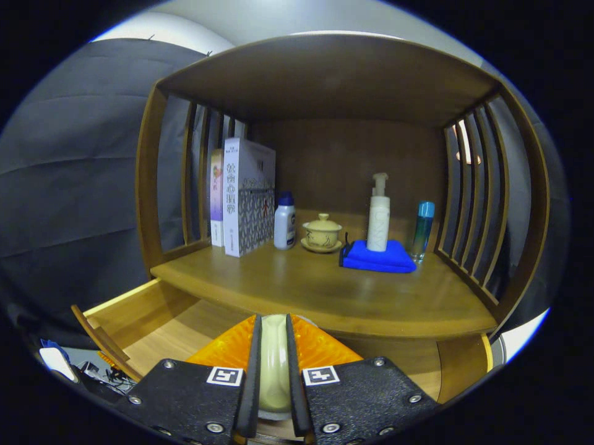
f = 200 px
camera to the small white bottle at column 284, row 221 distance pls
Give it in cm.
41.0 cm
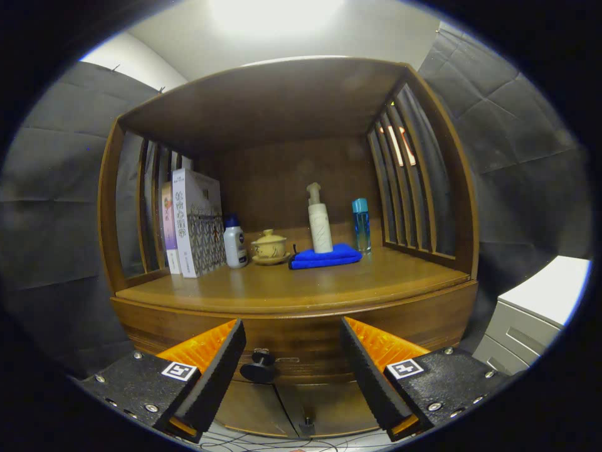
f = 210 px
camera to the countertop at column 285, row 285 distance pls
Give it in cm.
29.0 cm
